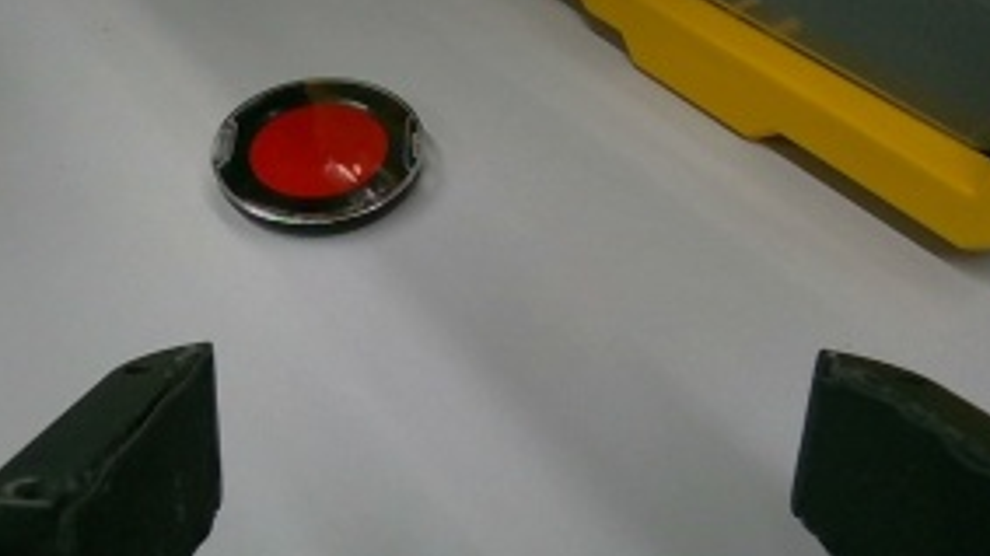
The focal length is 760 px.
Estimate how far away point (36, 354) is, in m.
0.190
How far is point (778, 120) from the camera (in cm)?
21.9
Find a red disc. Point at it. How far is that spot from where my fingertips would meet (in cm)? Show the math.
Where the fingertips would meet: at (492, 387), depth ≈ 11.2 cm
Red disc: at (316, 148), depth ≈ 22.2 cm
Ahead = object depth − fingertip depth = 22.2 − 11.2 = 11.0 cm
Right of the fingertips ≈ -4.2 cm
Down from the fingertips ≈ -6.2 cm
Distance = √(ahead² + right² + down²) = √(11.0² + (-4.2)² + (-6.2)²) = 13.3 cm
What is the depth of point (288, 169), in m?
0.217
